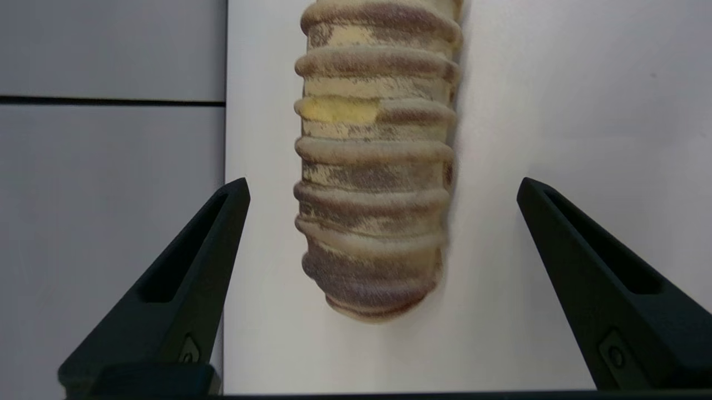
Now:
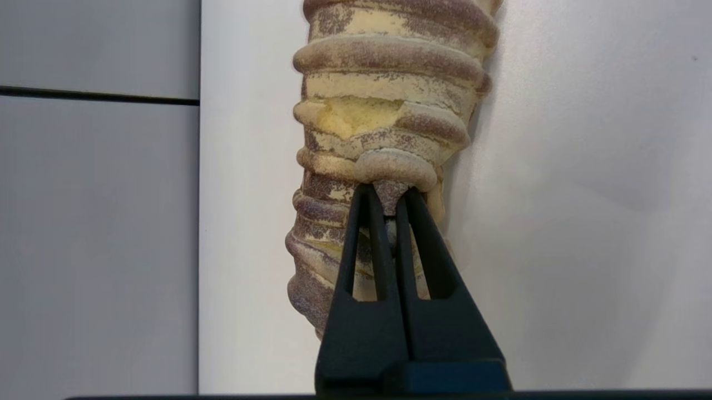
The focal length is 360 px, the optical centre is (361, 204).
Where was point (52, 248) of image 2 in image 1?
[104, 232]
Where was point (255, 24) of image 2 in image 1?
[274, 35]
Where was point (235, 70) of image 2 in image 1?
[256, 76]
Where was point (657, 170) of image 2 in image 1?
[621, 168]
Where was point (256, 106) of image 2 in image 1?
[275, 108]
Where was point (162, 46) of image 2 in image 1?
[192, 56]
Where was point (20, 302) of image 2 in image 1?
[81, 277]
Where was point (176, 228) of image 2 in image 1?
hidden
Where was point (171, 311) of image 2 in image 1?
hidden
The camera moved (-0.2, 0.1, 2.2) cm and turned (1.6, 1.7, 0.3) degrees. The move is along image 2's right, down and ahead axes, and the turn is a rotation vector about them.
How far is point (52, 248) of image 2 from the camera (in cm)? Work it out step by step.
Same point in image 1: (104, 232)
Lens distortion: small
With the camera's turn undone = (104, 232) rotated by (-1.6, -1.7, -0.3) degrees = (87, 244)
Disparity in x = 87 - 52 = 35 px
Pixels from centre = 87 - 361 = -274 px
Depth = (focal length × move right - pixels from centre × move ahead) / disparity = (360 × (-0.2) - (-274) × 2.2) / 35 = (-72 - (-602.8)) / 35 = 530.8 / 35 = 15.2 cm
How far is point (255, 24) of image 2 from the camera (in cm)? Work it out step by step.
Same point in image 1: (274, 35)
Lens distortion: small
With the camera's turn undone = (274, 35) rotated by (-1.6, -1.7, -0.3) degrees = (263, 46)
Disparity in y = 46 - 24 = 22 px
Pixels from centre = 46 - 204 = -158 px
Depth = (focal length × move down - pixels from centre × move ahead) / disparity = (360 × 0.1 - (-158) × 2.2) / 22 = (36 - (-347.6)) / 22 = 383.6 / 22 = 17.4 cm
